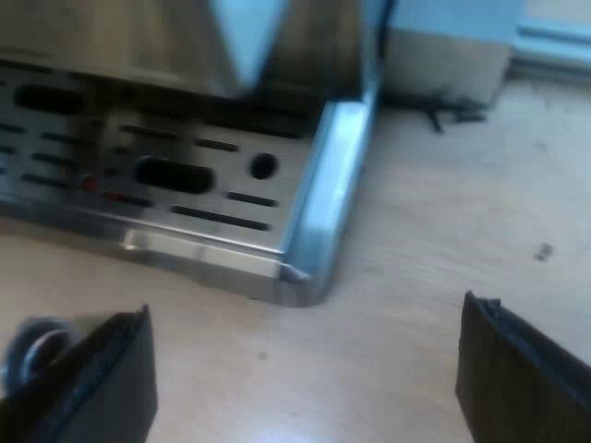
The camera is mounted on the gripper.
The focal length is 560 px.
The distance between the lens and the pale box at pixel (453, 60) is 36.3 centimeters.
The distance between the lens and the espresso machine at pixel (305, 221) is 34.0 centimeters.
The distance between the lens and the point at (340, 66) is 34.1 centimeters.
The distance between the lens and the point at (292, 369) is 37.1 centimeters.
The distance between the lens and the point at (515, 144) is 40.0 centimeters.
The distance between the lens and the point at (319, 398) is 36.3 centimeters.
